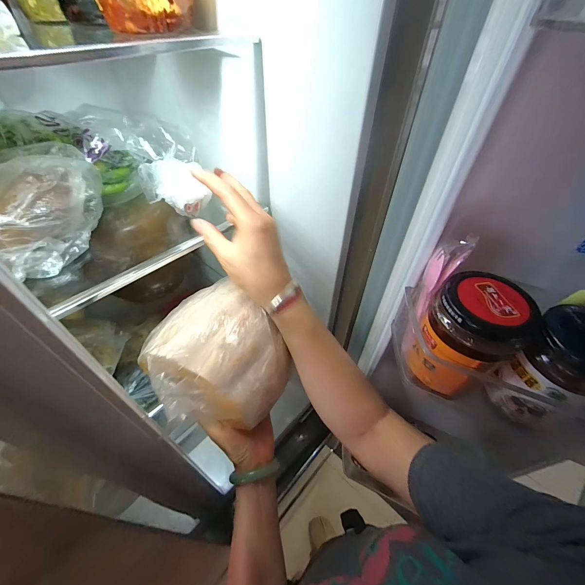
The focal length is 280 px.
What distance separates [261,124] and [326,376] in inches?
12.17

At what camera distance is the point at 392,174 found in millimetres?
266

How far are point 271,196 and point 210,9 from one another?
201mm

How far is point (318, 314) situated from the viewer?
49.3 centimetres

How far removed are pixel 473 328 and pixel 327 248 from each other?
21.9 centimetres

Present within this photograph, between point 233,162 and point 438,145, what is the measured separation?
28.2cm

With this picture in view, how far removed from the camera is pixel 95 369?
185 millimetres

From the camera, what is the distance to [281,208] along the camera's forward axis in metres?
0.393

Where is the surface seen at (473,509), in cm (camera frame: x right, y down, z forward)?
(15.0, 17.9, 22.9)

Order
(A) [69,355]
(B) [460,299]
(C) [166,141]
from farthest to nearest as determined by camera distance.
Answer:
(C) [166,141] → (B) [460,299] → (A) [69,355]

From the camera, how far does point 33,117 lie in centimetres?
39.9

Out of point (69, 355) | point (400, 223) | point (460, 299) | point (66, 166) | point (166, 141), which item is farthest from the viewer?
point (166, 141)

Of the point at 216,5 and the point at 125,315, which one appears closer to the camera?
the point at 216,5

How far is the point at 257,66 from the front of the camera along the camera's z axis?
0.963 feet

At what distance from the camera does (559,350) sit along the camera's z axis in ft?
0.612

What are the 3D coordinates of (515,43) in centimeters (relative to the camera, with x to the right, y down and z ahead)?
(13.3, -14.9, 16.6)

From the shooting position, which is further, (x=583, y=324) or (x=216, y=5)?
(x=216, y=5)

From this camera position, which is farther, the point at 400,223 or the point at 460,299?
the point at 400,223

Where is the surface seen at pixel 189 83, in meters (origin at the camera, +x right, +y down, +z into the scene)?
(-0.141, -0.285, 0.380)

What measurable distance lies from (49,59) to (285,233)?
28.3cm

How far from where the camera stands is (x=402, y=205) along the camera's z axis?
268 millimetres

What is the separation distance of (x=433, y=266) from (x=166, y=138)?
46.0cm

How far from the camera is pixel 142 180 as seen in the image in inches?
13.17
